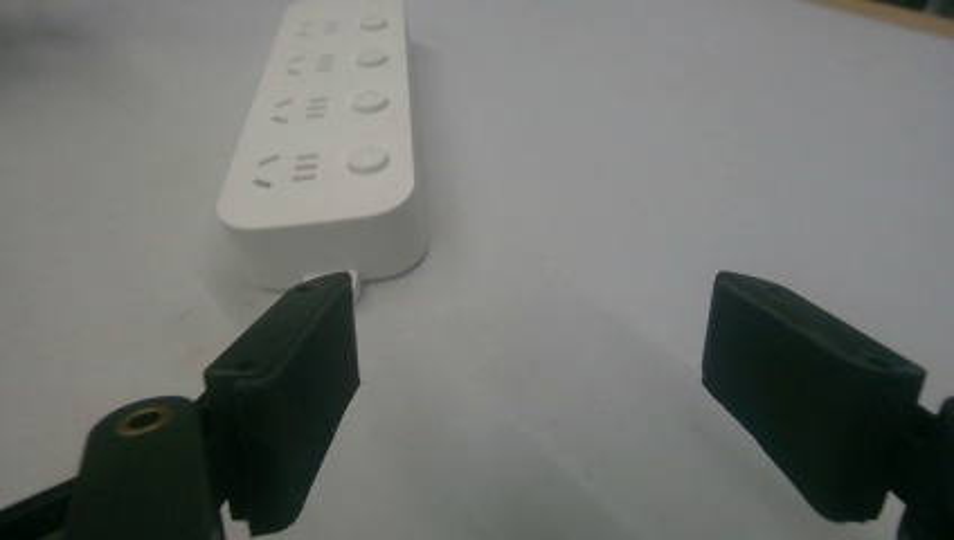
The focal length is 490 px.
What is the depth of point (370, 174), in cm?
17.1
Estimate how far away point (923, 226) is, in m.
0.198
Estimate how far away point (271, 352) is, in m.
0.070
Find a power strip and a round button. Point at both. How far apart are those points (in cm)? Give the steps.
Power strip: at (320, 210), depth ≈ 15.9 cm
Round button: at (370, 158), depth ≈ 17.5 cm
Gap in the image plane ≈ 2.4 cm
Depth gap = 17.5 - 15.9 = 1.6 cm
Straight-line distance = √(gap in the image plane² + depth gap²) = √(2.4² + 1.6²) = 2.9 cm
